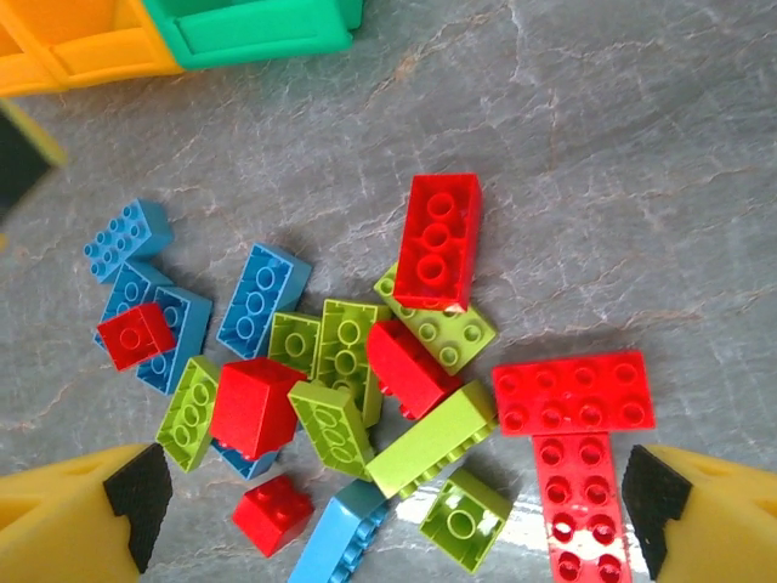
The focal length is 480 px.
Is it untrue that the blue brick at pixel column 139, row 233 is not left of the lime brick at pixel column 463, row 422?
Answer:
yes
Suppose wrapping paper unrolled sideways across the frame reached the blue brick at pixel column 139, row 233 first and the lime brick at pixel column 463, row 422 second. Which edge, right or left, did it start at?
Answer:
left
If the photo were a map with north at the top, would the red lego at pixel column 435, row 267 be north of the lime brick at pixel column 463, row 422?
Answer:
yes
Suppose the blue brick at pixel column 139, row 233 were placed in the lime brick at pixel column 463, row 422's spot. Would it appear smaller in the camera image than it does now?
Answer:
no
